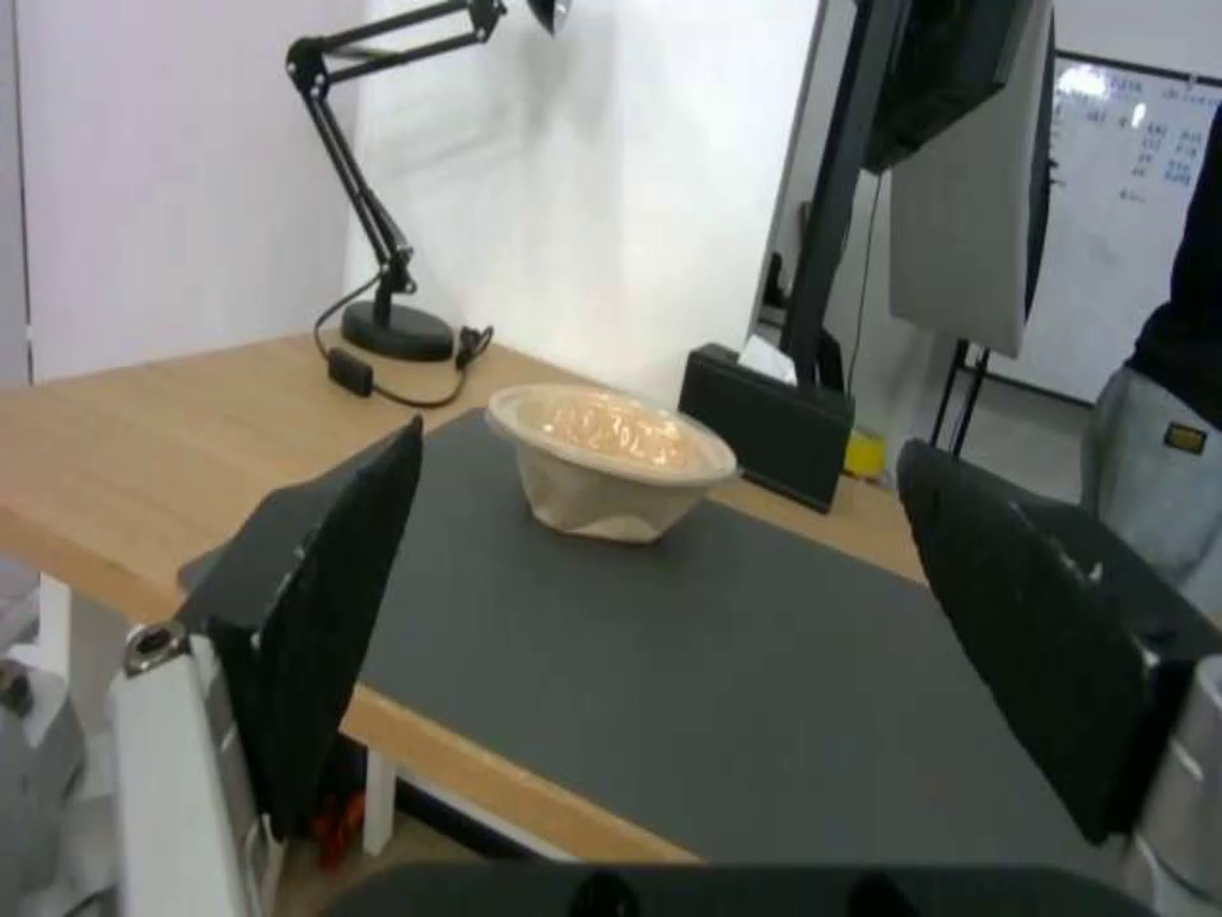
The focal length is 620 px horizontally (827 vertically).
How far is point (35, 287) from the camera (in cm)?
81.2
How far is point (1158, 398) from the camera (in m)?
1.124
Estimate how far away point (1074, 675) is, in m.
0.085
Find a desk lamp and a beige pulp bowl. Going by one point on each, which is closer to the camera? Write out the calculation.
Desk lamp: pixel (401, 333), depth ≈ 79.4 cm
Beige pulp bowl: pixel (612, 466), depth ≈ 45.8 cm
Compare the depths: 45.8 < 79.4
Answer: beige pulp bowl
